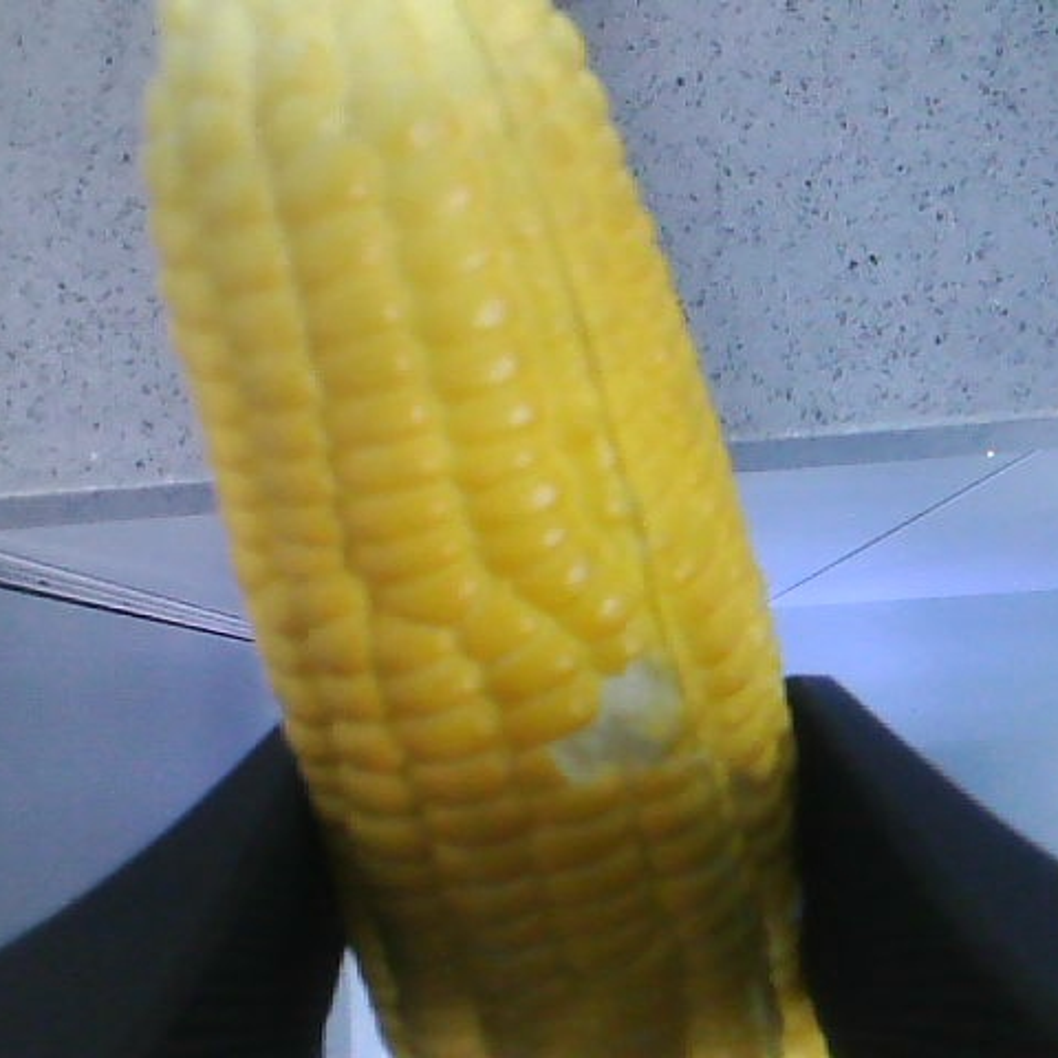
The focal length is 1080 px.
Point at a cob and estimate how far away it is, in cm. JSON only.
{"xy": [499, 578], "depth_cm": 8.3}
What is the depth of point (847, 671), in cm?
107.5
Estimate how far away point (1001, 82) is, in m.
0.311
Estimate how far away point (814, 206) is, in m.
0.303
